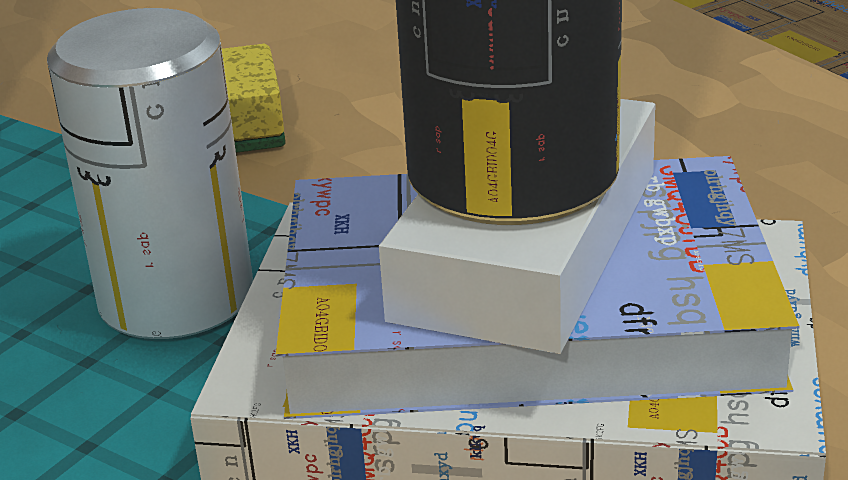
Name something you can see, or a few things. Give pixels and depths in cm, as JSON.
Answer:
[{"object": "book", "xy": [628, 342], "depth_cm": 49.6}]

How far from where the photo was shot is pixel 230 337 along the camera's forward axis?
1.810 feet

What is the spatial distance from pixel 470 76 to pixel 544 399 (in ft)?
0.39

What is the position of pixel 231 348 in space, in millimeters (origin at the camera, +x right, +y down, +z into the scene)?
(-71, 40, 546)

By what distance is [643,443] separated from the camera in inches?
19.23

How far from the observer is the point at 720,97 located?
2.529 feet

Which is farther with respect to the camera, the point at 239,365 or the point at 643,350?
the point at 239,365

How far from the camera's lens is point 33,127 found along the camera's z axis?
78.0 cm

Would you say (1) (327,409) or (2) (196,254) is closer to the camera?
(1) (327,409)

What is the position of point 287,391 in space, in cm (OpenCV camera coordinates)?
(-4.6, 5.2, 50.4)

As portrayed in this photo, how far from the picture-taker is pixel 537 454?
0.50 metres

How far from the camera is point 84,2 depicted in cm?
92.9

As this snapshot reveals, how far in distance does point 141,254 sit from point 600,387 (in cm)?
19.2

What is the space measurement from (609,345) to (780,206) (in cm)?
21.1

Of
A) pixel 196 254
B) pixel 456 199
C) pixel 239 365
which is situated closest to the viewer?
pixel 456 199

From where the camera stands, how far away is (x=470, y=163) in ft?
1.58

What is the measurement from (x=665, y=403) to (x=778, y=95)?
0.31 m

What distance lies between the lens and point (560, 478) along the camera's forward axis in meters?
0.50
